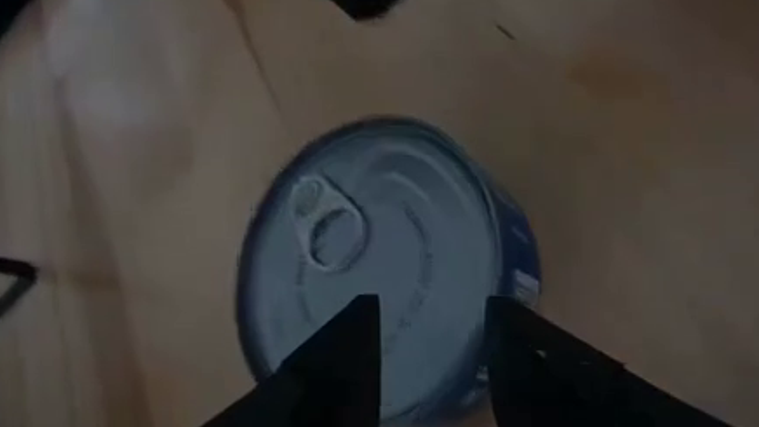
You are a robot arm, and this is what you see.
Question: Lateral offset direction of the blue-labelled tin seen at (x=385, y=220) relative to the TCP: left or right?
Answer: left

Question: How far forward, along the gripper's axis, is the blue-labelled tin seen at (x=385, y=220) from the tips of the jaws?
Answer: 4.2 centimetres

